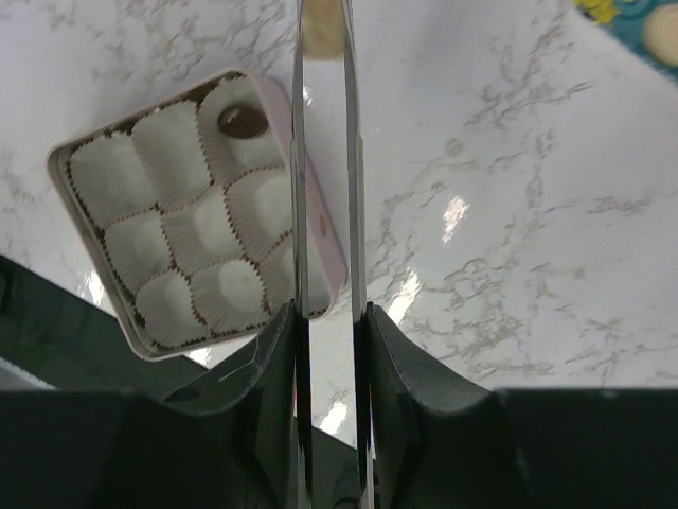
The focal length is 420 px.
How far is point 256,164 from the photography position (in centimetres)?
31.8

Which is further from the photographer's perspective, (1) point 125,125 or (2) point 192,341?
(2) point 192,341

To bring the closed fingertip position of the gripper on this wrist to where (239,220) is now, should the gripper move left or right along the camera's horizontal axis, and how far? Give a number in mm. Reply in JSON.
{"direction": "left", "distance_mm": 72}

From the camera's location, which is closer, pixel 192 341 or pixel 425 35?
pixel 425 35

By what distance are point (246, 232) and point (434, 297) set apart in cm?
15.9

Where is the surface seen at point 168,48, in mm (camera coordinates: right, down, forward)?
(-132, -162, 322)

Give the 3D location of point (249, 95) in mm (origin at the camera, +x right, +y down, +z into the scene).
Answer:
(-62, -114, 295)

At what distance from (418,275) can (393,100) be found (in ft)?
0.44

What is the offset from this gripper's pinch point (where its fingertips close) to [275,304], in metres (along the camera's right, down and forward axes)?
(-0.047, 0.019, 0.181)

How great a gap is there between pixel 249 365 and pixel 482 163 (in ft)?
0.86

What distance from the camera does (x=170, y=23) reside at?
316mm

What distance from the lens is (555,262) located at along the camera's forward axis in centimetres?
31.1

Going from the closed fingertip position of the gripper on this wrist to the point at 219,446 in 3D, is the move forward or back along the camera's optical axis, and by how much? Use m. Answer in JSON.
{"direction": "back", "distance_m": 0.099}

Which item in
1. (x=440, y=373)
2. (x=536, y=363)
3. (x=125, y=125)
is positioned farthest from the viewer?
(x=536, y=363)

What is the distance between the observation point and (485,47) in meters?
0.28

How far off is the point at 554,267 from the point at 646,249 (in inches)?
2.46

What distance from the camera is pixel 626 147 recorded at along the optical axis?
0.921 feet

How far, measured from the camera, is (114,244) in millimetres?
342

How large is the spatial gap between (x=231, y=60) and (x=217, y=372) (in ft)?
0.96

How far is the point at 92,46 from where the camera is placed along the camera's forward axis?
1.092ft

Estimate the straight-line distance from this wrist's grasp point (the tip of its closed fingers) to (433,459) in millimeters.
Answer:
96

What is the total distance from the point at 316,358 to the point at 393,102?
8.87 inches

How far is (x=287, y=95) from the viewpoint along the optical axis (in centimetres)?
31.3

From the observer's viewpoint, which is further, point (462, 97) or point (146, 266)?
point (146, 266)

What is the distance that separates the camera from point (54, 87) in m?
0.35

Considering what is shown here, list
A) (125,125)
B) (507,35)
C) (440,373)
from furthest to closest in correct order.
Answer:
1. (125,125)
2. (507,35)
3. (440,373)

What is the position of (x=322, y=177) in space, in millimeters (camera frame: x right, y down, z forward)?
(-11, -61, 326)
